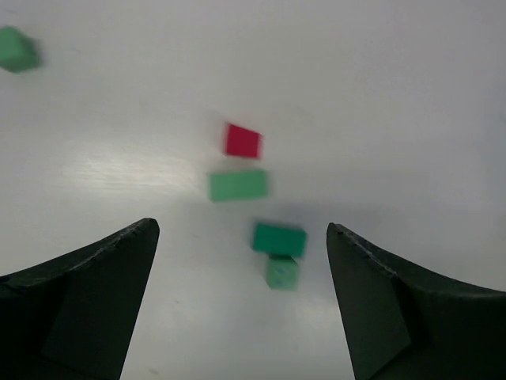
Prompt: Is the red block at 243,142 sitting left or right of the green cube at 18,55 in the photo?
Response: right

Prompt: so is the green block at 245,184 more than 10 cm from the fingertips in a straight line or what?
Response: Yes.

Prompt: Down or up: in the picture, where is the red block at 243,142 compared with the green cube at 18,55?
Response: down

